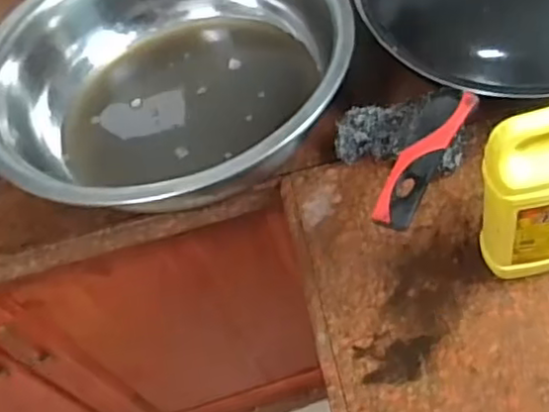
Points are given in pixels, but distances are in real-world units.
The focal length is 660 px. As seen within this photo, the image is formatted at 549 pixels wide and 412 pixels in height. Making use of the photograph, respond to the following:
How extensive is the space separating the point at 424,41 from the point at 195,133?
0.270 meters

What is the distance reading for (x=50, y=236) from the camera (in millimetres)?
738

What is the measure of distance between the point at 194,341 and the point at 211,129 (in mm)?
425

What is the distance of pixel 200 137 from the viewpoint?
2.479 ft

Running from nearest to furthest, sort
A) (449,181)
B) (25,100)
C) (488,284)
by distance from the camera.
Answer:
(488,284) < (449,181) < (25,100)

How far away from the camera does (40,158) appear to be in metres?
0.743

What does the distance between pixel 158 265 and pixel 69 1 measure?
321mm

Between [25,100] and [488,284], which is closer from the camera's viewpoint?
[488,284]

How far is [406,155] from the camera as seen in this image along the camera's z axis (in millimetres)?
533

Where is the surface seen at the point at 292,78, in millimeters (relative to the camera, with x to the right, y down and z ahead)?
(23, -145, 758)

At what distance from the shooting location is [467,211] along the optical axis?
25.29 inches

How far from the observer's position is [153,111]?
0.789 meters

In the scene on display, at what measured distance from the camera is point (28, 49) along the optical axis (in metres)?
0.755

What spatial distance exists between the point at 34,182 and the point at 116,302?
30.9cm

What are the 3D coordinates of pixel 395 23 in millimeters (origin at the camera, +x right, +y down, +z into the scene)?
(128, -194, 684)

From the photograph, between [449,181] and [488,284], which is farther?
[449,181]

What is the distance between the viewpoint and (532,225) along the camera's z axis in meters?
0.501

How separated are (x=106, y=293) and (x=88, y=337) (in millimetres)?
113

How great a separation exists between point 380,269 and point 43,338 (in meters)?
0.508

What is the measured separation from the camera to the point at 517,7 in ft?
2.388

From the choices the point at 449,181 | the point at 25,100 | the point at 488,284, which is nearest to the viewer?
the point at 488,284

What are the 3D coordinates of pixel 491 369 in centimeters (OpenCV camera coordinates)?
(18.7, 14.2, 55.9)
